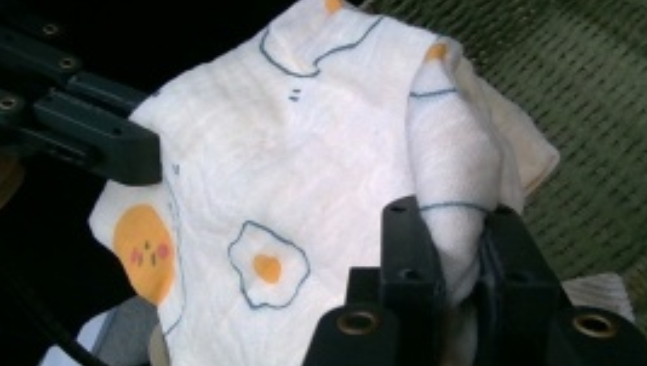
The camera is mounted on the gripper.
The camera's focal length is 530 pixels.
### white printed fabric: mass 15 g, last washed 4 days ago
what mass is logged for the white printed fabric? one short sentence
Its logged mass is 15 g.

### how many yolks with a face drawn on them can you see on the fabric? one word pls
One

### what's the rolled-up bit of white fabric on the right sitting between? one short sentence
It's between the two black gripper jaws.

### what is distance of the spot at (277, 141) to the camera
(in m) Roughly is fine. Return JSON.
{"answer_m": 0.17}

### From the camera, how far is the spot at (493, 270), in m? Roughly is fine. Return JSON.
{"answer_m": 0.08}

### Report the point-to-point distance between the cloth located at (304, 163) and the spot at (449, 146). (in m) Roughly is fine. Return JSON.
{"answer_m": 0.07}

### Which sits closer to the camera, the cloth located at (304, 163) or the spot at (425, 260), in this frame? Return JSON.
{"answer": "spot at (425, 260)"}

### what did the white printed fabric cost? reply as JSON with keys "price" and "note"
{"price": null, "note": "can't tell the price from the photo"}

